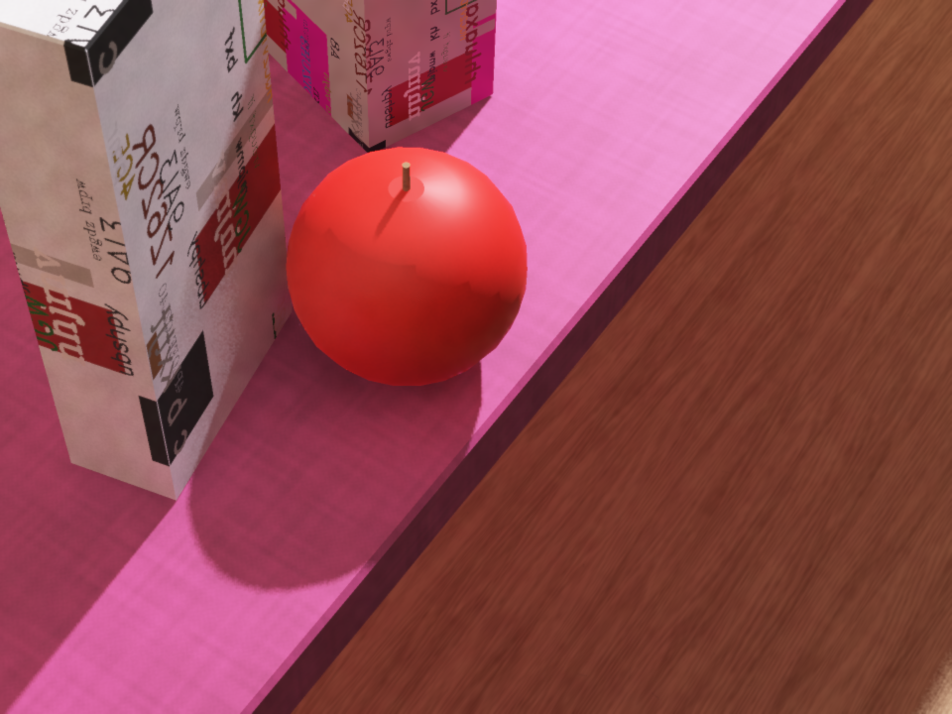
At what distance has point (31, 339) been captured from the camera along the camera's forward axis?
583 mm

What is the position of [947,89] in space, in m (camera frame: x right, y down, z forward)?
(0.510, -0.289, 1.858)

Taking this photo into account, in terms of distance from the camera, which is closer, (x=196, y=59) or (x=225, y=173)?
(x=196, y=59)

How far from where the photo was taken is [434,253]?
522 mm

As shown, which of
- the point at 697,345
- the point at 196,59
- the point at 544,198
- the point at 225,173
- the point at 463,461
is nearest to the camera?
the point at 196,59

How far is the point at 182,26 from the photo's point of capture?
0.442 meters

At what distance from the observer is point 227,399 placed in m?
0.558

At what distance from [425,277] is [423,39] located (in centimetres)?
13.0

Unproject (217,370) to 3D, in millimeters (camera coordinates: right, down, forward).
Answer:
(-81, 4, 542)

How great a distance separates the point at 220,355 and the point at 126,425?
0.039 metres

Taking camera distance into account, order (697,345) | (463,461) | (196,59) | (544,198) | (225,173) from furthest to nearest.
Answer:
(697,345) → (544,198) → (463,461) → (225,173) → (196,59)

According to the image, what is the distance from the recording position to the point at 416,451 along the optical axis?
0.557 metres

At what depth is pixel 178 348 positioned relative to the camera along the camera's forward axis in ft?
1.658

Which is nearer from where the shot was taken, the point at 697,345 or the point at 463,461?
the point at 463,461

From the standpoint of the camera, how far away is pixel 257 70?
498mm

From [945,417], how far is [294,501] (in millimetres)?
1144

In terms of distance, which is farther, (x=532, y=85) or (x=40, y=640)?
(x=532, y=85)

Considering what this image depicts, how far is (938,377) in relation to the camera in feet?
5.276

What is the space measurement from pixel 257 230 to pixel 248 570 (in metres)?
0.106

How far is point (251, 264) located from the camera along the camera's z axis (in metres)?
0.541

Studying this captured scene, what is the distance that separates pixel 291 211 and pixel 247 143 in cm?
11.6

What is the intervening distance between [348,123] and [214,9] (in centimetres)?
18.7

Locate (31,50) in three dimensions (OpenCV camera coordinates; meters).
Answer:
(-0.105, -0.072, 0.405)
